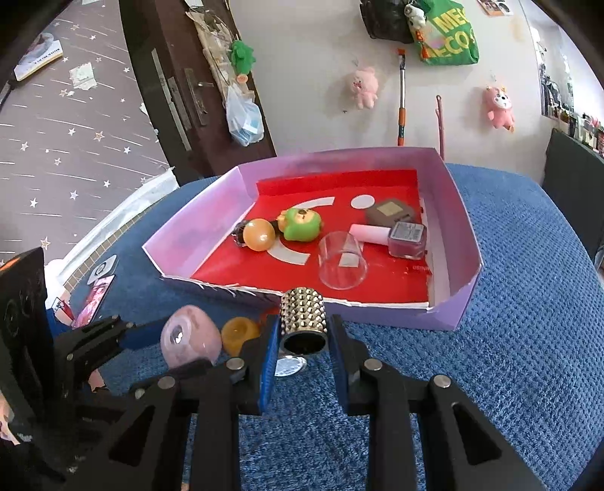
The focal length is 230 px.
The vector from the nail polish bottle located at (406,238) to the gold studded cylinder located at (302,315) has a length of 13.1 cm.
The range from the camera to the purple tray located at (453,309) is 12.3 cm.
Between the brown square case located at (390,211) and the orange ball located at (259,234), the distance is 15.0 cm.
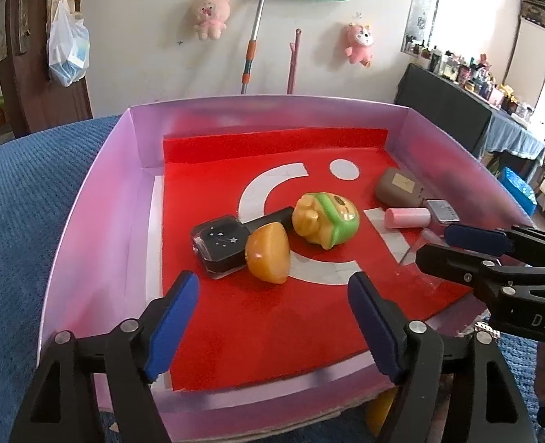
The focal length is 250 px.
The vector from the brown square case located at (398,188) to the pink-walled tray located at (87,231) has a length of 24.4 cm.
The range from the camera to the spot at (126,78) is 96.4 cm.
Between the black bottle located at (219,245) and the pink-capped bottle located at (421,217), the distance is 16.9 cm.
